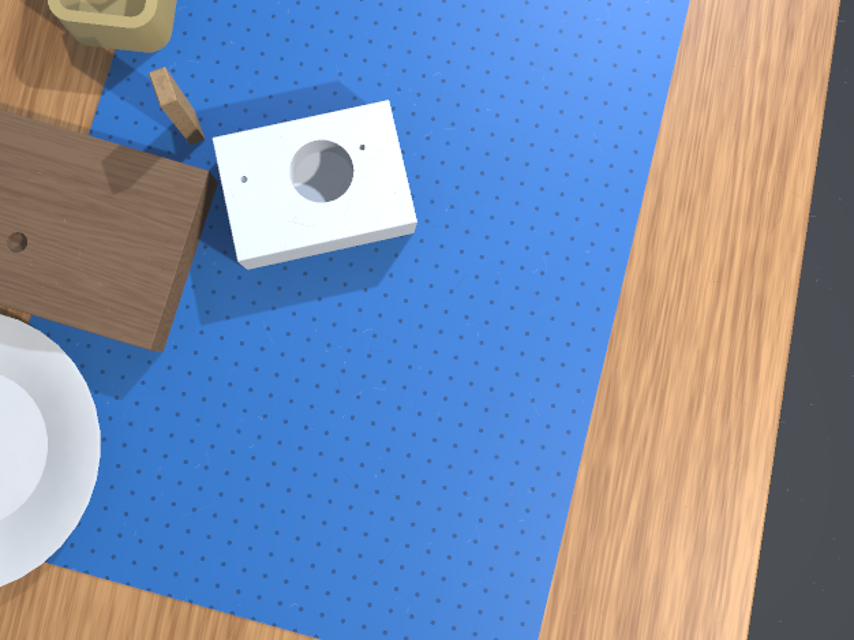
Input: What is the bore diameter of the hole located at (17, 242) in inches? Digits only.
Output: 0.5
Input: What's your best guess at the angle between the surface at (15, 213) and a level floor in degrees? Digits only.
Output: 0
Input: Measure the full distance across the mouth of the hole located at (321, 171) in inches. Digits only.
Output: 1.7
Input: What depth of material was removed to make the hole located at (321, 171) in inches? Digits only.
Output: 1.1
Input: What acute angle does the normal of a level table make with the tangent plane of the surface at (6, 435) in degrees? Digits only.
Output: 90
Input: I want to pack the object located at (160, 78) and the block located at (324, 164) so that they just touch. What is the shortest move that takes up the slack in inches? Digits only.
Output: 0.7
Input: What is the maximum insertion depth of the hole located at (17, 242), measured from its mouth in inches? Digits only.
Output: 0.3
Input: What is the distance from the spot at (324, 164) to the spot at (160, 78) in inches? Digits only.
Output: 5.0
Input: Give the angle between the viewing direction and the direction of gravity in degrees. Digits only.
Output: 5
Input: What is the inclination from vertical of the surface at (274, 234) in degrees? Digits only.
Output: 90
